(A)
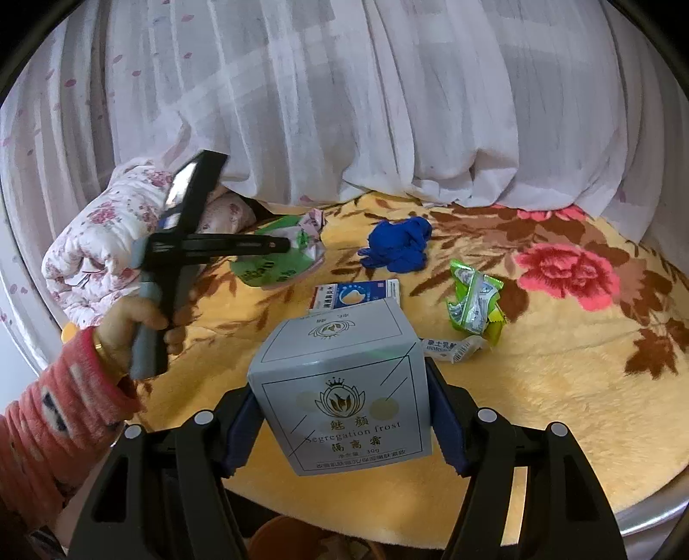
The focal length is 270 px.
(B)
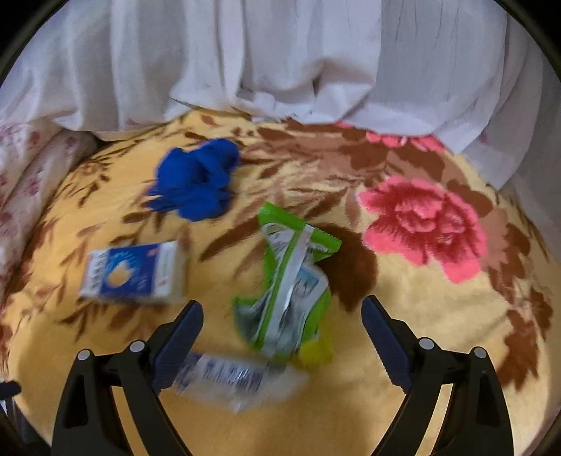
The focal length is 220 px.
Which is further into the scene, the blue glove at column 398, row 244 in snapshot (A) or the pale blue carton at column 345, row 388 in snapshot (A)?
the blue glove
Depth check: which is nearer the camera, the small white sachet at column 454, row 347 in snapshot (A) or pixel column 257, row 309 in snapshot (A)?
It looks like the small white sachet at column 454, row 347 in snapshot (A) is nearer.
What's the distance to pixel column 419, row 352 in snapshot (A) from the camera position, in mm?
Maybe 86 mm.
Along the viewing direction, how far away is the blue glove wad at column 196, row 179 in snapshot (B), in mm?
The camera is 196 mm from the blue glove wad at column 196, row 179 in snapshot (B).
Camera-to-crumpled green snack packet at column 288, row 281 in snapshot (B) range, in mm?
Approximately 135 mm.
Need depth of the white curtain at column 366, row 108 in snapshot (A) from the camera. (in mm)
I'd estimate 456 mm.
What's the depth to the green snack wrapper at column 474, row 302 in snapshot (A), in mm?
It's 267 mm away.
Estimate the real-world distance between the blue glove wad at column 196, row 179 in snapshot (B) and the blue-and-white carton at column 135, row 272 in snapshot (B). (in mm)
107 mm
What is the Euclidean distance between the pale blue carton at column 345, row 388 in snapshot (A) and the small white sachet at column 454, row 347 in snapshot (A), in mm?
I'd say 186 mm.
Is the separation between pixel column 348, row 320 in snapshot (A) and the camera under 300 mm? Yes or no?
Yes.
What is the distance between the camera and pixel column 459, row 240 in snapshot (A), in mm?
438 mm, roughly.
